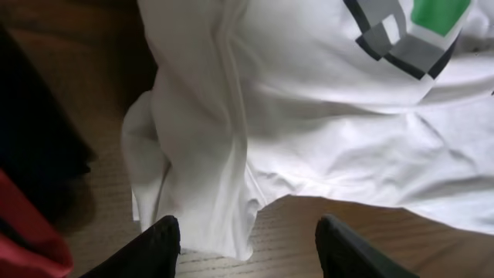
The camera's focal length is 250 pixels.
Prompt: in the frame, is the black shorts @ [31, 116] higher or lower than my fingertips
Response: Higher.

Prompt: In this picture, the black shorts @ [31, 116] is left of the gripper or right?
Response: Left.

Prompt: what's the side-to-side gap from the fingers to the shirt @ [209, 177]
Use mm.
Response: Left by 22mm.

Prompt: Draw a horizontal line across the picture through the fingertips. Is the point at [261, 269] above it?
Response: No.

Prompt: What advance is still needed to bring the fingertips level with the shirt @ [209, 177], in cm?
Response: 5.2cm.

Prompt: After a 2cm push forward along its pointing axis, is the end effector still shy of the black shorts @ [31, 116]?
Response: Yes.

